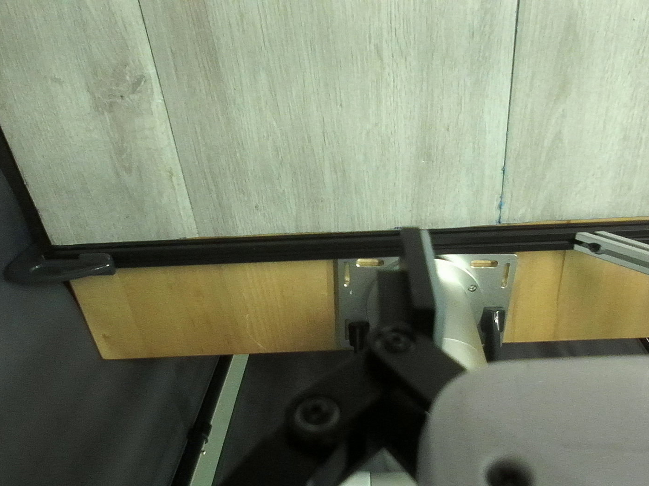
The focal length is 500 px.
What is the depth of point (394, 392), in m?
0.100
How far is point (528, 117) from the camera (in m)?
0.451
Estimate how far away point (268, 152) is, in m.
0.471
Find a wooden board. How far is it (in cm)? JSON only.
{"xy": [336, 96], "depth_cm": 44.4}
